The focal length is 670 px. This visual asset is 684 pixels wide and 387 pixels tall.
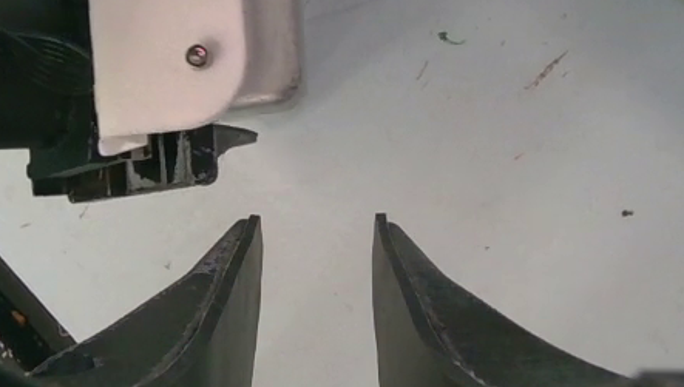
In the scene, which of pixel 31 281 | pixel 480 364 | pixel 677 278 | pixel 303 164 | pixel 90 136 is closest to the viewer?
pixel 480 364

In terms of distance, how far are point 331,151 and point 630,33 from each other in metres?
0.144

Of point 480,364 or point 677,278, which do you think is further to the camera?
point 677,278

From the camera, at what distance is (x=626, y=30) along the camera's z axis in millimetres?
288

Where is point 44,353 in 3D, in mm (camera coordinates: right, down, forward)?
(-168, 90, 374)

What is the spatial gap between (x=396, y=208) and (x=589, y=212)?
85 mm

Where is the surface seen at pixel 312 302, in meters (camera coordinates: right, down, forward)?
(-0.015, 0.053, 0.329)

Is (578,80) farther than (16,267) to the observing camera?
No

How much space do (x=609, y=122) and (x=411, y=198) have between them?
93 mm

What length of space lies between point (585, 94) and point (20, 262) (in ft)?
1.023

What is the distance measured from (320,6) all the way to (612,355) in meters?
0.208

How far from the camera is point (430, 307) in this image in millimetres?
95

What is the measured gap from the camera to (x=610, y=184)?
29.2cm

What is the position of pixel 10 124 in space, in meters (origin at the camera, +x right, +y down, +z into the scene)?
(-0.098, -0.020, 0.191)

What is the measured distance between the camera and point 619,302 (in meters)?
0.292

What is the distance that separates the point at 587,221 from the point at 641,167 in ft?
0.106

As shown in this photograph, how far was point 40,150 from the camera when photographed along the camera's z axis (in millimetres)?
227

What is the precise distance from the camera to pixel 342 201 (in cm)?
32.3

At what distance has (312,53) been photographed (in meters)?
0.325

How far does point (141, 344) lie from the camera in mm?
80

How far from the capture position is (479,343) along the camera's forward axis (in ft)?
0.271

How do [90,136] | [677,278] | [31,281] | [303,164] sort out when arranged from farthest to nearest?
[31,281]
[303,164]
[677,278]
[90,136]

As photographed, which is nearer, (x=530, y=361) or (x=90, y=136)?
(x=530, y=361)
